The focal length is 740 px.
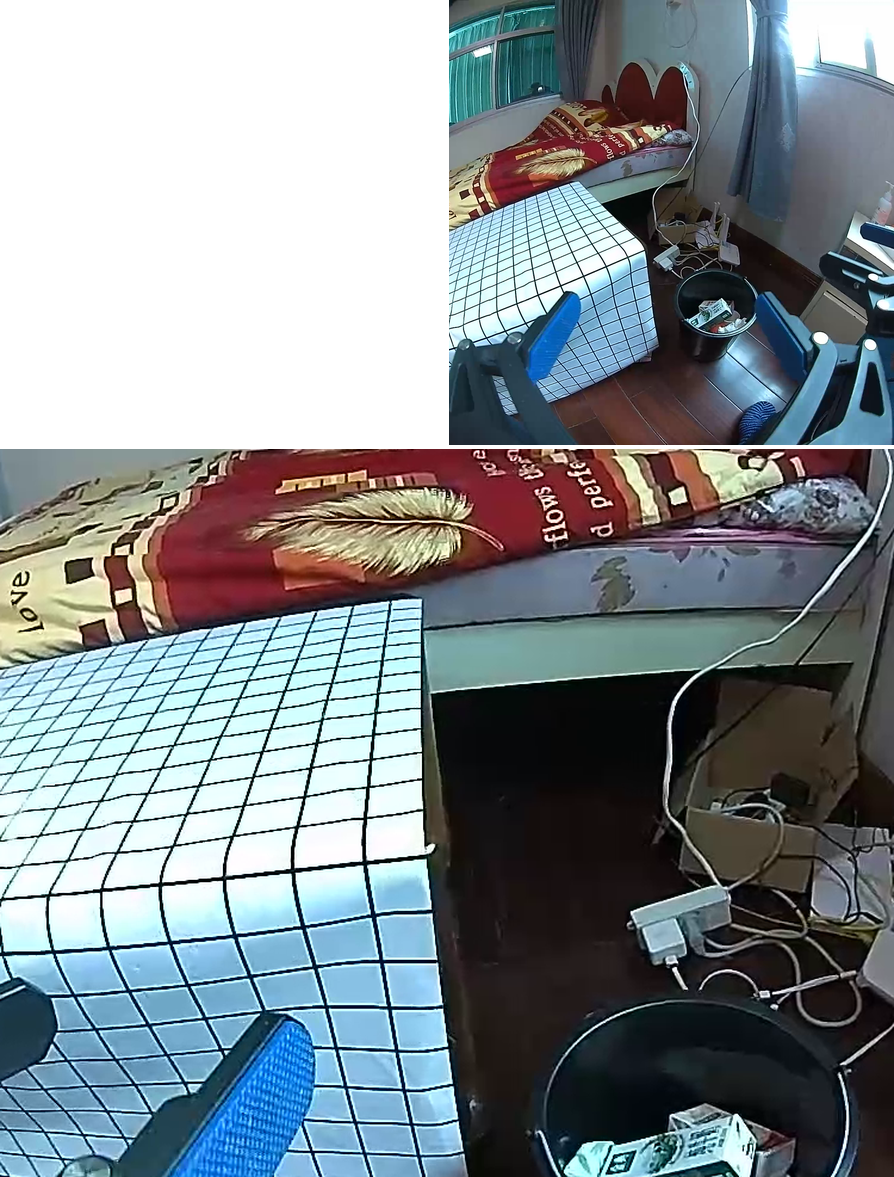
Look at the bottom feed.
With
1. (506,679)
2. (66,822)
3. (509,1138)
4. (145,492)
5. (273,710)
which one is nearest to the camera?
(66,822)

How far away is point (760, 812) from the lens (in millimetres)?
980

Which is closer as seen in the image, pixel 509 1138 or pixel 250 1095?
pixel 250 1095

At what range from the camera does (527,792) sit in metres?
1.311

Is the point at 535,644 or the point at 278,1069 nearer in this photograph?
the point at 278,1069

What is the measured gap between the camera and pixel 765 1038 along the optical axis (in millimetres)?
549

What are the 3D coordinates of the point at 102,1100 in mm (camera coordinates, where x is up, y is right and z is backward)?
(-238, -308, -547)

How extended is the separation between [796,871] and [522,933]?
1.338 ft

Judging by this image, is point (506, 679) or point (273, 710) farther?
point (506, 679)

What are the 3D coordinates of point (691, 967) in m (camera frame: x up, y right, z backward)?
(-0.206, 0.314, -0.903)

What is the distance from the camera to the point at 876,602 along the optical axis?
1.001m

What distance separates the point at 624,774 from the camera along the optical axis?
1322 millimetres

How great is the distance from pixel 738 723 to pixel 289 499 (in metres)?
0.824

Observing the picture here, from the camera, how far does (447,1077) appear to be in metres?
0.525

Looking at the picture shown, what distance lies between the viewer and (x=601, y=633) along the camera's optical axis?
39.88 inches

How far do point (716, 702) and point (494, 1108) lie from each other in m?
0.785

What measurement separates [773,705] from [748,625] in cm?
18.0

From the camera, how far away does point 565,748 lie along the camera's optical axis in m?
1.425

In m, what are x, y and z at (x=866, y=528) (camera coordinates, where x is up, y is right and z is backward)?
(0.437, 0.610, -0.906)

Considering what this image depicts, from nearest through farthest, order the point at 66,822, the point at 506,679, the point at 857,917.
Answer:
the point at 66,822 < the point at 857,917 < the point at 506,679

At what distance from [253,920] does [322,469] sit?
1.057 metres

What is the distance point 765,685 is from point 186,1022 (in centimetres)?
102.4

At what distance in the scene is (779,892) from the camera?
0.989 metres
